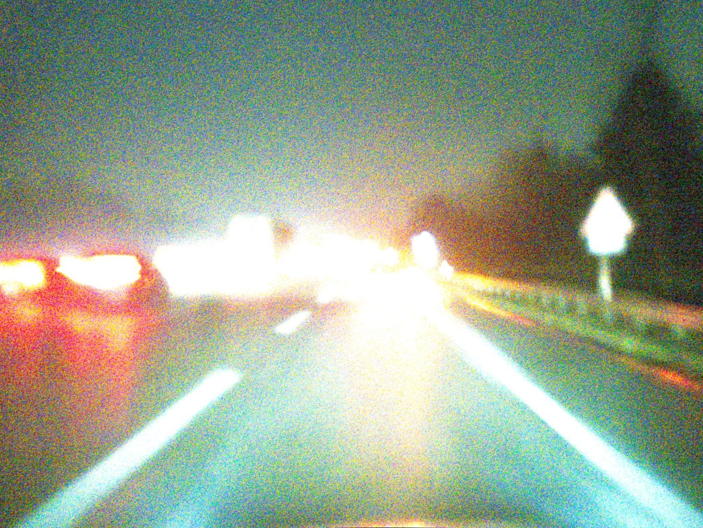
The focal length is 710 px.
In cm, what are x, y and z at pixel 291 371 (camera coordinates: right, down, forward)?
(-82, 142, 992)

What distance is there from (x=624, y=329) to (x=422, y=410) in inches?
321

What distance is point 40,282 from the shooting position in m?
18.8

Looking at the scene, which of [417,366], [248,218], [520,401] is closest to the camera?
[520,401]

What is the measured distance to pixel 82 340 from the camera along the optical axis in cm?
1305

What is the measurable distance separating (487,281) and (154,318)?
2578cm

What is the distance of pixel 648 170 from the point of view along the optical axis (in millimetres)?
20468

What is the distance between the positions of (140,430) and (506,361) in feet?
20.0

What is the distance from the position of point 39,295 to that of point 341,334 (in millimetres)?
8784

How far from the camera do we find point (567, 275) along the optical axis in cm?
1734

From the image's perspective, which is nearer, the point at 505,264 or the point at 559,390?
the point at 559,390

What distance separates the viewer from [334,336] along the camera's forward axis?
1433 cm

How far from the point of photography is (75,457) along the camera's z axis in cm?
566

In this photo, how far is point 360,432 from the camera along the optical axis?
255 inches

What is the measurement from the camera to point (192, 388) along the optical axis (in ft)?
28.1

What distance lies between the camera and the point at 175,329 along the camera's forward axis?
1514cm

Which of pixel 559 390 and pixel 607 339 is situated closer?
pixel 559 390

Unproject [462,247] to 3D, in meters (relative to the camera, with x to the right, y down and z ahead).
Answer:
(12.52, -1.78, 79.13)

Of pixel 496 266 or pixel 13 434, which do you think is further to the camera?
pixel 496 266

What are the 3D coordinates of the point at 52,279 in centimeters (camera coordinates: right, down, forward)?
(-782, 38, 1896)

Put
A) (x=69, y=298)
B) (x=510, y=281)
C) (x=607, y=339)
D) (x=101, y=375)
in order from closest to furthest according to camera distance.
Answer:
1. (x=101, y=375)
2. (x=607, y=339)
3. (x=69, y=298)
4. (x=510, y=281)

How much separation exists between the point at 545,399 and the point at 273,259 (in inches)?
1485

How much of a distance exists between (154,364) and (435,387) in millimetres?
4362
